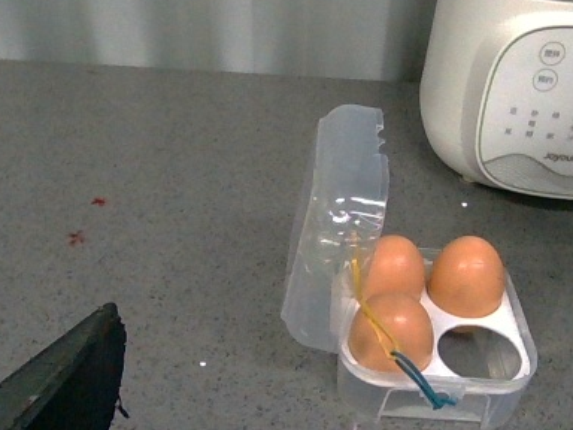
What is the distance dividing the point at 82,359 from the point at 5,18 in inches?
28.58

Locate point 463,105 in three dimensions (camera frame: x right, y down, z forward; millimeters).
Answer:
(136, -84, 449)

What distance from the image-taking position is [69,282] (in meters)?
0.390

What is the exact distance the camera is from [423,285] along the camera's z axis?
32.8 centimetres

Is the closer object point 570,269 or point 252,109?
point 570,269

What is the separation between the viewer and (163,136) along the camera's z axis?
0.576 m

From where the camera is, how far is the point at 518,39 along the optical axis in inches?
15.66

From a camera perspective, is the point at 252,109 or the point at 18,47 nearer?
the point at 252,109

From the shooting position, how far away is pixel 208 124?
1.980 feet

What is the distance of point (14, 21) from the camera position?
2.292 ft

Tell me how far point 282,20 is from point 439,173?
282 mm

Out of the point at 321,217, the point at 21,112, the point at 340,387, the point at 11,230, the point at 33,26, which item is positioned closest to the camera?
the point at 321,217

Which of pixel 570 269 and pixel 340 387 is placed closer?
pixel 340 387

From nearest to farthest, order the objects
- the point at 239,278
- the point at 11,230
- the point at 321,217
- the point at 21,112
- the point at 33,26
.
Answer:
the point at 321,217
the point at 239,278
the point at 11,230
the point at 21,112
the point at 33,26

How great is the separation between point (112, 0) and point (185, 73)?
0.114 metres

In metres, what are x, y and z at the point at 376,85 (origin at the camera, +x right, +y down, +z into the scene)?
(0.109, -0.155, 0.710)

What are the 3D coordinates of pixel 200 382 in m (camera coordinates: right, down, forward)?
(-0.046, 0.090, 0.322)

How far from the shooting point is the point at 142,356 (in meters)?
0.337

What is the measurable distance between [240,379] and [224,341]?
0.099 feet

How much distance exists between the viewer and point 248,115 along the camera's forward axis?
0.626 m

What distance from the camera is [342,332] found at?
10.99 inches

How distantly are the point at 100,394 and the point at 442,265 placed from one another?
10.24 inches

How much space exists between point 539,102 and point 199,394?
0.304m
